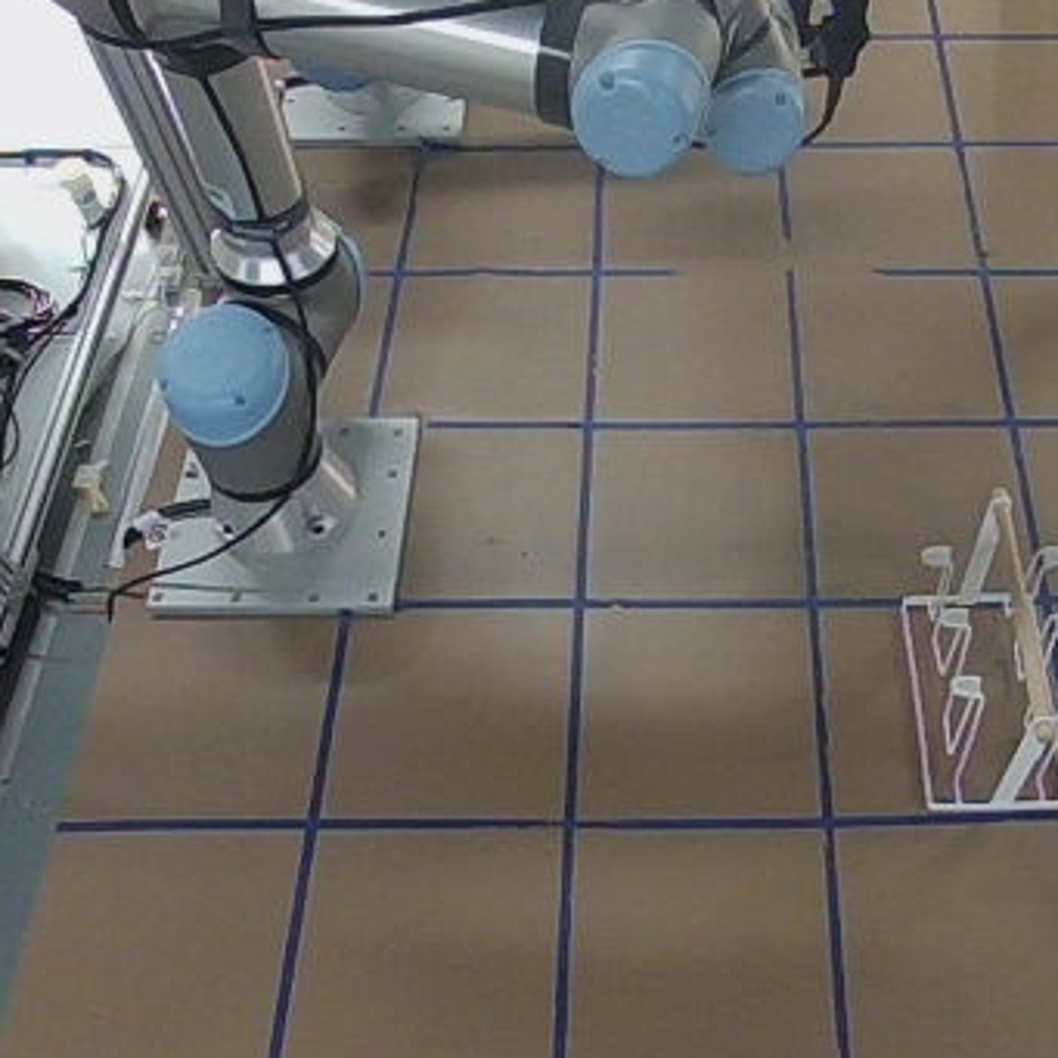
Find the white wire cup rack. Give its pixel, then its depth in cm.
(994, 705), 111.1 cm
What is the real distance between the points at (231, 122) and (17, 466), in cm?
145.7
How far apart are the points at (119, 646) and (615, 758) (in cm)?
51.9
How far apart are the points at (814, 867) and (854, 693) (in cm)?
18.4
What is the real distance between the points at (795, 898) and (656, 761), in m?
0.184
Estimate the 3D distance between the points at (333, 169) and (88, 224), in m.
1.240
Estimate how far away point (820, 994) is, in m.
0.981
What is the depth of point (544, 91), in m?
0.698
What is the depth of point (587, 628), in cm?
116.2
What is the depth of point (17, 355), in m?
2.217
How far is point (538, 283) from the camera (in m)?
1.402
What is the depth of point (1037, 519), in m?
1.226
